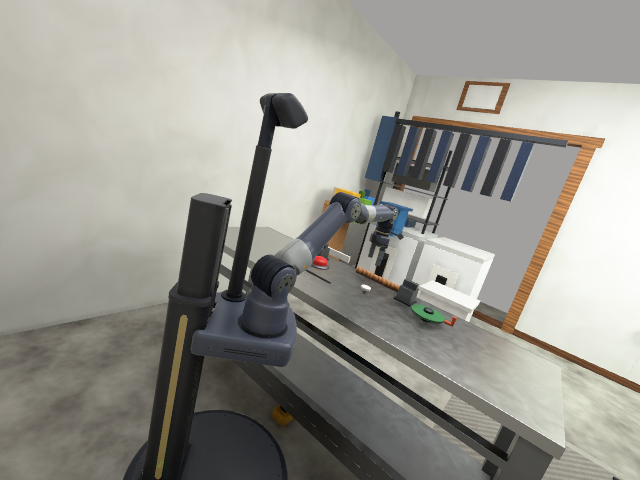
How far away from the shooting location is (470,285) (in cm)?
318.0

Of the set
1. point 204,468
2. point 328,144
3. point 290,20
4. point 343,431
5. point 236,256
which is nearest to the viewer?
point 236,256

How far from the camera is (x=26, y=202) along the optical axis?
169.5 cm

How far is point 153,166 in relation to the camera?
2.137 meters

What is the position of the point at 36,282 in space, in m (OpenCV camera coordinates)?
(-1.720, 0.258, 1.853)

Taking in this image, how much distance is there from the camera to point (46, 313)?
1.948 metres

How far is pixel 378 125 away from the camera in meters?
4.160

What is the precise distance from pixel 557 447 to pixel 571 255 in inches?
139.02

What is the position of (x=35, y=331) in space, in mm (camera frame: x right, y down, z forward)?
(-1782, 573, 1913)

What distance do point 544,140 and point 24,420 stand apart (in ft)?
13.792

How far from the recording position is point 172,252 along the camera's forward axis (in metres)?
2.471

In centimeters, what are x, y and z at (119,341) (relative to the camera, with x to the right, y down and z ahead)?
(-132.2, 66.9, 201.4)

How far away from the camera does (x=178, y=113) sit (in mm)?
2143

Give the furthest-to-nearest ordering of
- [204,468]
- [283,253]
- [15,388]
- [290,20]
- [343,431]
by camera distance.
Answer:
1. [290,20]
2. [15,388]
3. [343,431]
4. [204,468]
5. [283,253]

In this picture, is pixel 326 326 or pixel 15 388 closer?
pixel 15 388

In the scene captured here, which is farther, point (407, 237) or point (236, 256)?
point (407, 237)

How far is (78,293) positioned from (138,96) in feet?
4.448

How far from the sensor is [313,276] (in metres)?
1.501

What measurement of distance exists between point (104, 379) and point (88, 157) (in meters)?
1.296

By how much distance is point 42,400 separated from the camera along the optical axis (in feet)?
4.915

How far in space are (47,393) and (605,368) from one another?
4892mm

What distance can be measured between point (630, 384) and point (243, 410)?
4.048m

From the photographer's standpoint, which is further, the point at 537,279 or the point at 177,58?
the point at 537,279
